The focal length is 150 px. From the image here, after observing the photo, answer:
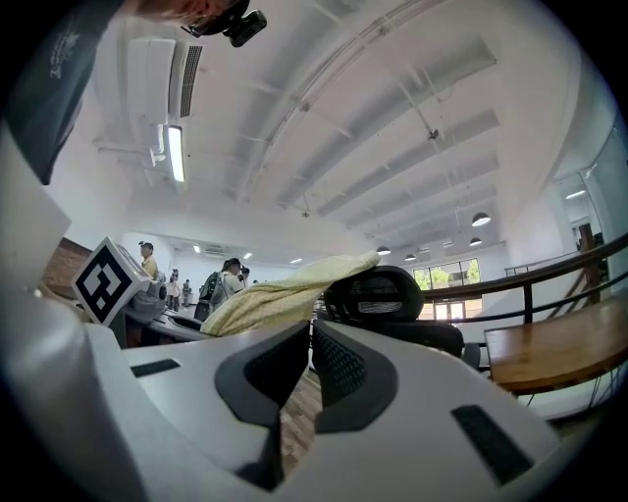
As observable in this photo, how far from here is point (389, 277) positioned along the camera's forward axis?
1.056 feet

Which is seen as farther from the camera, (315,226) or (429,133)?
(315,226)

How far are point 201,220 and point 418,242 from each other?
7602 mm

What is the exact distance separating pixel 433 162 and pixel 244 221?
4.992m

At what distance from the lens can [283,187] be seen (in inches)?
142.70

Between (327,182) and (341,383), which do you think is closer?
(341,383)

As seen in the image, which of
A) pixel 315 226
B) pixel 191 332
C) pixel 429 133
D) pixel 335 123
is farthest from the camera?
pixel 315 226

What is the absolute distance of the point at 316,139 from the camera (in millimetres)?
2387

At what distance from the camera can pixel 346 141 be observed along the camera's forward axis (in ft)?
8.015

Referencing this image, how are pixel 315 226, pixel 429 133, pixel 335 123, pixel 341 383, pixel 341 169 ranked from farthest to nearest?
1. pixel 315 226
2. pixel 341 169
3. pixel 335 123
4. pixel 429 133
5. pixel 341 383

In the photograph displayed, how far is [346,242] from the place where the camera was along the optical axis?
5.481 m

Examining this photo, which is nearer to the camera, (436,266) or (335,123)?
(335,123)

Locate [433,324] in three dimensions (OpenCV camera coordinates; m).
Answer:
(0.260, 0.163, 0.250)

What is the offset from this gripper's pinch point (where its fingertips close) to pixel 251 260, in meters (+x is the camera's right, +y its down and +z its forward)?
(-2.218, 0.334, 4.933)

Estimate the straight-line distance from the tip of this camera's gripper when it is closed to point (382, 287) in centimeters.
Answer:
28.3

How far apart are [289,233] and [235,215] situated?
65.61 inches

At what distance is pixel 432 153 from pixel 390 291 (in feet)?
12.462

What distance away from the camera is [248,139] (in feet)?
7.042

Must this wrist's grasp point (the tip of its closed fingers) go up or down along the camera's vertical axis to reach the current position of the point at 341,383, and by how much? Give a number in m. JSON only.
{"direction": "down", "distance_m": 0.023}

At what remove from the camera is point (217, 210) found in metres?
3.522

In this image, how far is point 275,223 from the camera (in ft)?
14.135

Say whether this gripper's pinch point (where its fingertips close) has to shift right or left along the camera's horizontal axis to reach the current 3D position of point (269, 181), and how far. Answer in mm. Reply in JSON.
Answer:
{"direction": "left", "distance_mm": 1082}

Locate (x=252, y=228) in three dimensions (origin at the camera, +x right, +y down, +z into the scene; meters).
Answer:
(-1.732, -0.583, 3.979)

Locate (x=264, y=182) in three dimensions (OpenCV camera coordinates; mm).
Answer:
(-1221, -1647, 3365)

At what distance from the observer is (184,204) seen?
121.47 inches

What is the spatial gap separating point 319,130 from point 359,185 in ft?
6.226

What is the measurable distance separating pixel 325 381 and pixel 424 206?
5329 mm
